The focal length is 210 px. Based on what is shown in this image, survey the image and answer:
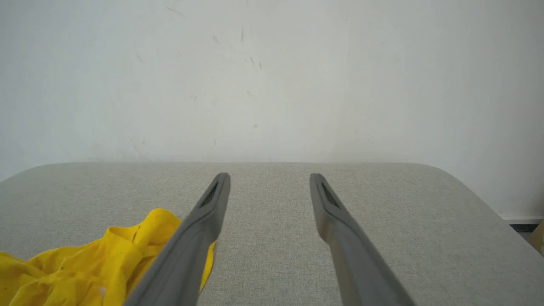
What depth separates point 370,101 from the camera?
514mm

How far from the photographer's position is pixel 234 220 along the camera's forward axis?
31.3cm

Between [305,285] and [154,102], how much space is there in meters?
0.592

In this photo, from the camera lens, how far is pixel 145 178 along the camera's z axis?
0.437m

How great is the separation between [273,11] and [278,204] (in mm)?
411

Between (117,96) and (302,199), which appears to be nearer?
(302,199)

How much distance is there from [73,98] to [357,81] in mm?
796

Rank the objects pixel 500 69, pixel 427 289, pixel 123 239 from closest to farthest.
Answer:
pixel 427 289
pixel 123 239
pixel 500 69

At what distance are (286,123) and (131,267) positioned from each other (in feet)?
1.476

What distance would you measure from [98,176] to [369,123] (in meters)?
0.659

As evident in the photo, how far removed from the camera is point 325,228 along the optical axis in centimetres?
8.6

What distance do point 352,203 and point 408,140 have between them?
0.328m

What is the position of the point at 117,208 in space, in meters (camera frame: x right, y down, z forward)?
(-0.263, 0.067, 0.349)

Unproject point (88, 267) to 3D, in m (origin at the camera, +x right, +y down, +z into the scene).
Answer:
(-0.213, 0.113, 0.232)

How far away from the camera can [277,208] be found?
13.34 inches

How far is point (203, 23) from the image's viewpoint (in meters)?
0.472

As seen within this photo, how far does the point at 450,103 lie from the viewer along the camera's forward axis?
1.624 ft

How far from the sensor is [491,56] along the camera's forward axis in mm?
439

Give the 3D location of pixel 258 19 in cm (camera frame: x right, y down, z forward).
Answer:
(-3.3, -32.8, 45.8)

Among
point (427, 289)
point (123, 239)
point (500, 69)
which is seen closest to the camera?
point (427, 289)

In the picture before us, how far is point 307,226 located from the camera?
0.988 ft

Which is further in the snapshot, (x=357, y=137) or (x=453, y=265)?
(x=357, y=137)

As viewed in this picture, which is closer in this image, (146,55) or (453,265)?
(453,265)
